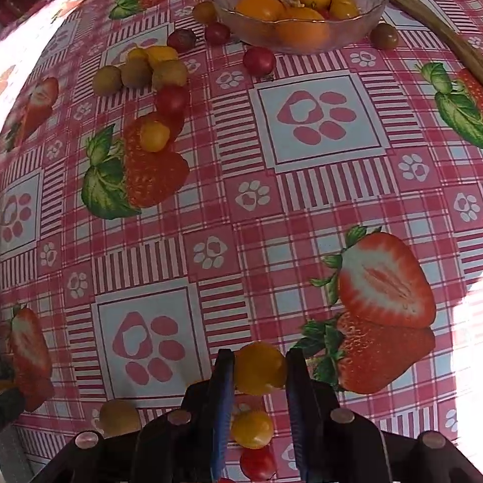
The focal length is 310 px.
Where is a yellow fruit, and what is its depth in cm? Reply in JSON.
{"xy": [261, 372], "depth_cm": 10.9}
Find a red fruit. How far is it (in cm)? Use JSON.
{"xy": [383, 284], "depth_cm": 15.5}
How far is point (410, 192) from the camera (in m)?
0.16
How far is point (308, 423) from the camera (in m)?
0.07
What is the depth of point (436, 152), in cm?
15.6
